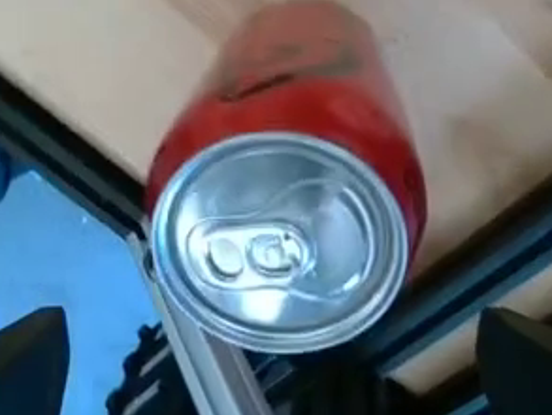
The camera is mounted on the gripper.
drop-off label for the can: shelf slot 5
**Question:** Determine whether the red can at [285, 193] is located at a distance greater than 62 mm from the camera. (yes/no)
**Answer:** yes

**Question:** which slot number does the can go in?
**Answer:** slot 5

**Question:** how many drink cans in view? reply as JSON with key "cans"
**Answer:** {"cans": 1}

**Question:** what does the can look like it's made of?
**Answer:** It looks like it's made of metal, probably aluminum.

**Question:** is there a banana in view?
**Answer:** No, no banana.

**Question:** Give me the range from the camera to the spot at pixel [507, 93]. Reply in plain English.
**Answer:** The spot at pixel [507, 93] has a depth from the camera of 238 mm.

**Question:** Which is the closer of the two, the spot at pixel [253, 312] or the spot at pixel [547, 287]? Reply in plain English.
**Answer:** Measured from the camera, the closer of the spot at pixel [253, 312] and the spot at pixel [547, 287] is the spot at pixel [253, 312].

